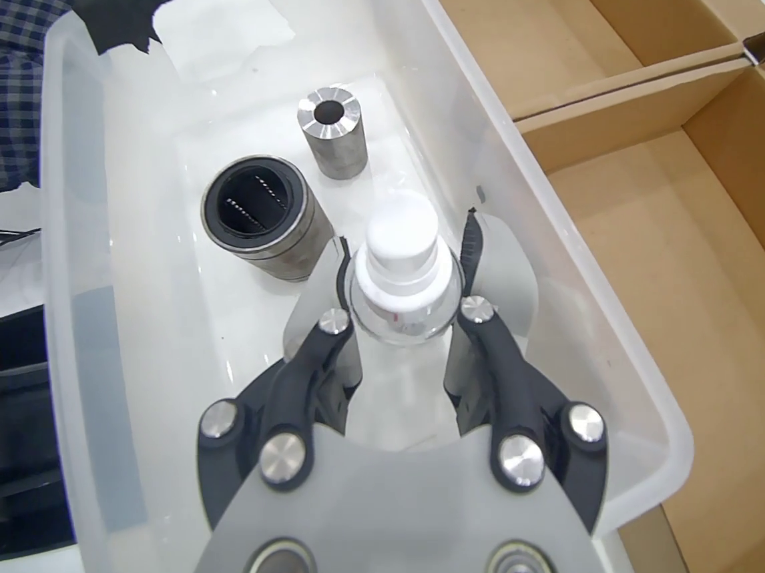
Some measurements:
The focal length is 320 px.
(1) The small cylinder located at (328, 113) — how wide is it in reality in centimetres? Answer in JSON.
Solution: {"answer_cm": 3.5}
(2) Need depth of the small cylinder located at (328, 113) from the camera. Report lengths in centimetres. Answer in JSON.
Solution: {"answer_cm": 19.2}
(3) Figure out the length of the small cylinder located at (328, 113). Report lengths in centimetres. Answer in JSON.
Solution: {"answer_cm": 5.8}
